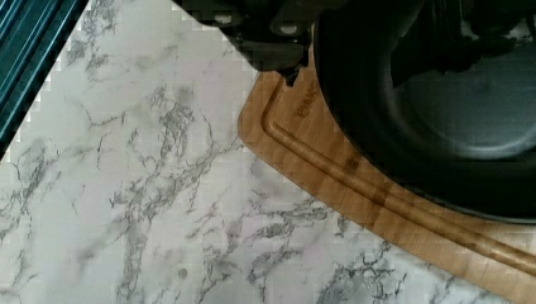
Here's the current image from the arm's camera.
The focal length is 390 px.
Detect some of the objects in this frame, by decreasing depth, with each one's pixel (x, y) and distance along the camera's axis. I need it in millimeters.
dark green ridged tray: [33, 33]; 372 mm
wooden cutting board: [292, 129]; 249 mm

